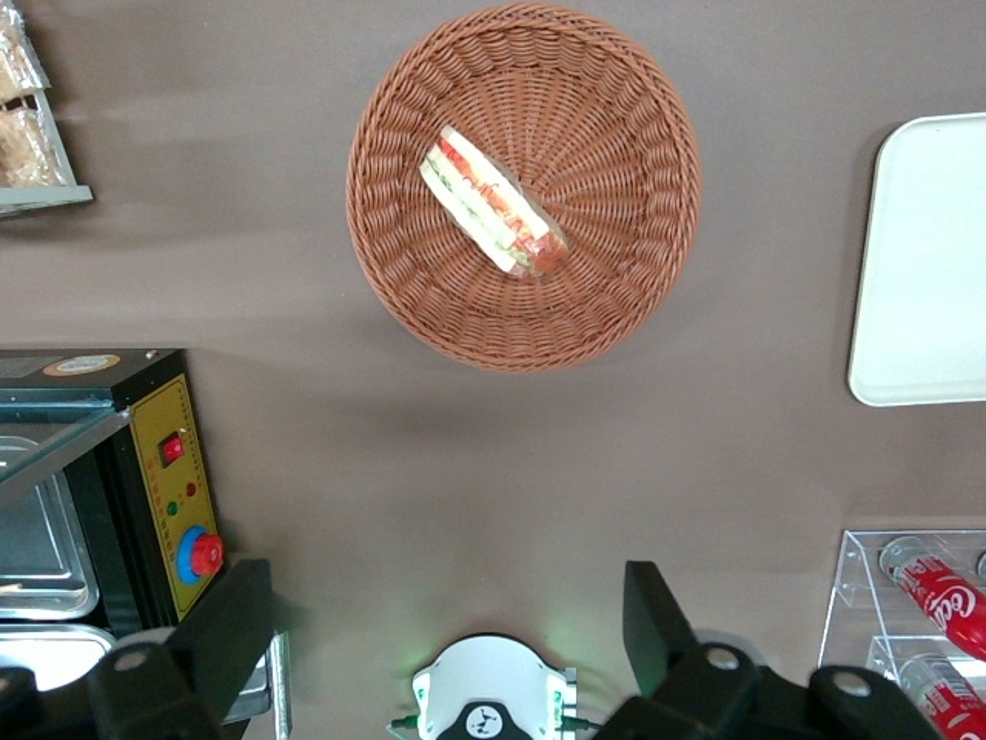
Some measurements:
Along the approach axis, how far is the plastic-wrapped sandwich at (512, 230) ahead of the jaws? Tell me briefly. 29.6 cm more.
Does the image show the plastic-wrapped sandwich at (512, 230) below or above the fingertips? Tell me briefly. In the image, the plastic-wrapped sandwich at (512, 230) is above the fingertips.
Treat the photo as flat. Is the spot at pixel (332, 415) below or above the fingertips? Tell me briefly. The spot at pixel (332, 415) appears above the fingertips in the photo.
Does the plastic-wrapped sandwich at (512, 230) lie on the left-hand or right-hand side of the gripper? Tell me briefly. Right, judging by the image.
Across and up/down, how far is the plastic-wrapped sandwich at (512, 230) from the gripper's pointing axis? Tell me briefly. It's 2.5 cm to the right and 11.3 cm up.
